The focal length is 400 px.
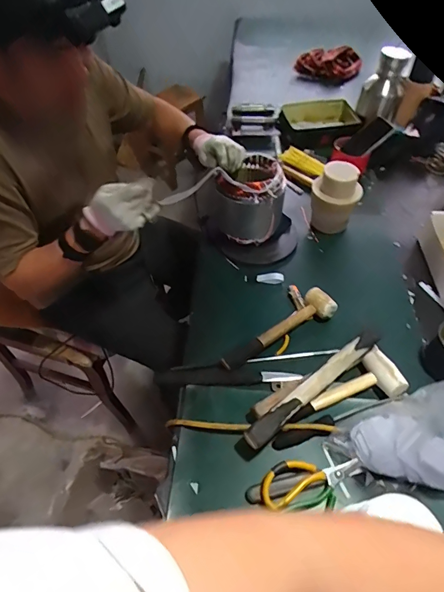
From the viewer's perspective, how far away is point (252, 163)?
909 mm

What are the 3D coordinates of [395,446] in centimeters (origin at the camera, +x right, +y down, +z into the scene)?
(27.2, 23.5, 62.5)

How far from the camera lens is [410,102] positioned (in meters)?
1.198

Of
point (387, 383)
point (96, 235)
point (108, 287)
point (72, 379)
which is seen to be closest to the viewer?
point (387, 383)

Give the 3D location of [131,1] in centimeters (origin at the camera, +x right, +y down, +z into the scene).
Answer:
(-39.6, -129.1, 175.1)

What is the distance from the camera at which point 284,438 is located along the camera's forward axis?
66.6cm

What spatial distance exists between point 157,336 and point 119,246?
0.921 ft

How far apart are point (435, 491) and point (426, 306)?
38.4 centimetres

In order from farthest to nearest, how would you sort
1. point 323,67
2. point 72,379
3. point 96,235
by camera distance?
1. point 323,67
2. point 72,379
3. point 96,235

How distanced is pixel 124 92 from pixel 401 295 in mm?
818

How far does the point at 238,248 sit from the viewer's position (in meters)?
0.937

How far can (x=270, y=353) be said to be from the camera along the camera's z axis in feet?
2.556

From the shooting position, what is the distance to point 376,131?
1103 mm

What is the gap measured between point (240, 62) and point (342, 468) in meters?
1.399

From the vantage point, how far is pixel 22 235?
0.834 meters

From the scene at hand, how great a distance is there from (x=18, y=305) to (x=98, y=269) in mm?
299

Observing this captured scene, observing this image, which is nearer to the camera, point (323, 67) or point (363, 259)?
point (363, 259)

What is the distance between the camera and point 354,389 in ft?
2.346

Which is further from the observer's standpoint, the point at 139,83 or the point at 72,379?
the point at 139,83

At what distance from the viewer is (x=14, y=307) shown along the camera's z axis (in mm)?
1167

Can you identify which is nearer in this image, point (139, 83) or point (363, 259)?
point (363, 259)

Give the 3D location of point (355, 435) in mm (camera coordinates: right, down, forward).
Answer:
(216, 225, 646)

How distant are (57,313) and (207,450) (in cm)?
71.9
